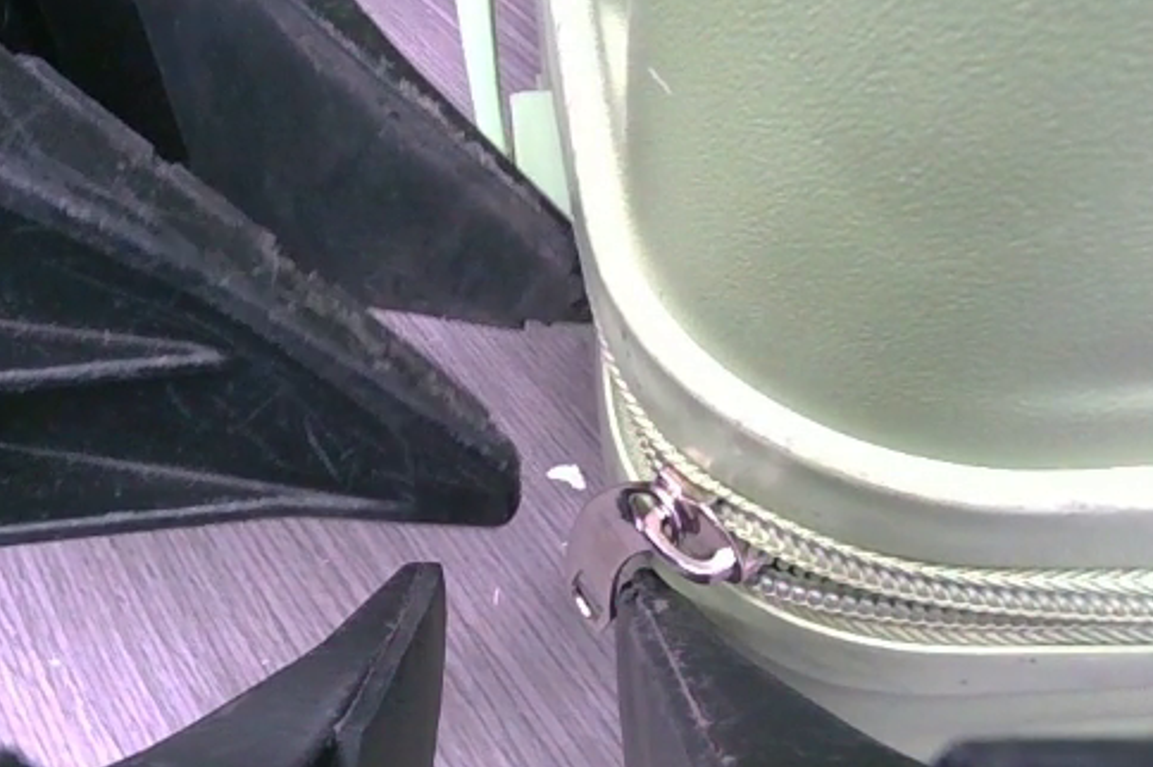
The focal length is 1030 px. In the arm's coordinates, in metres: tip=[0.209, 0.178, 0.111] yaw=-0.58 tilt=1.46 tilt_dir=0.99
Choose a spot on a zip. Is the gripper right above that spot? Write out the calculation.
Zip: pixel (665, 522)
Where the gripper would land: (524, 590)
Gap right in the picture ~ 0.018 m
Gap up in the picture ~ -0.011 m, ignoring height (the point only appears above the landing spot because of the viewpoint)
Picture right, in the arm's axes = (cos(yaw), sin(yaw)) = (cos(-0.58), sin(-0.58)) = (0.836, -0.548)
Picture up, in the arm's axes = (-sin(yaw), cos(yaw)) = (0.548, 0.836)
Move = gap right * picture right + gap up * picture up = 0.018 * (0.836, -0.548) + (-0.011) * (0.548, 0.836) = (0.009, -0.019) m
New position = tip + move = (0.209, 0.178) + (0.009, -0.019) = (0.218, 0.159) m
Length of the move = sqrt(0.009**2 + (-0.019)**2) = 0.021 m
Lined up (within 0.02 m)? 0.021 >= 0.02, so no
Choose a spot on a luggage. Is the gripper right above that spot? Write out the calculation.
Luggage: pixel (1073, 167)
Where the gripper would land: (524, 590)
Gap right in the picture ~ 0.044 m
Gap up in the picture ~ -0.012 m, ignoring height (the point only appears above the landing spot because of the viewpoint)
Picture right, in the arm's axes = (cos(yaw), sin(yaw)) = (cos(-0.58), sin(-0.58)) = (0.836, -0.548)
Picture up, in the arm's axes = (-sin(yaw), cos(yaw)) = (0.548, 0.836)
Move = gap right * picture right + gap up * picture up = 0.044 * (0.836, -0.548) + (-0.012) * (0.548, 0.836) = (0.030, -0.034) m
New position = tip + move = (0.209, 0.178) + (0.030, -0.034) = (0.239, 0.144) m
Length of the move = sqrt(0.030**2 + (-0.034)**2) = 0.045 m
Lined up (within 0.02 m)? 0.045 >= 0.02, so no
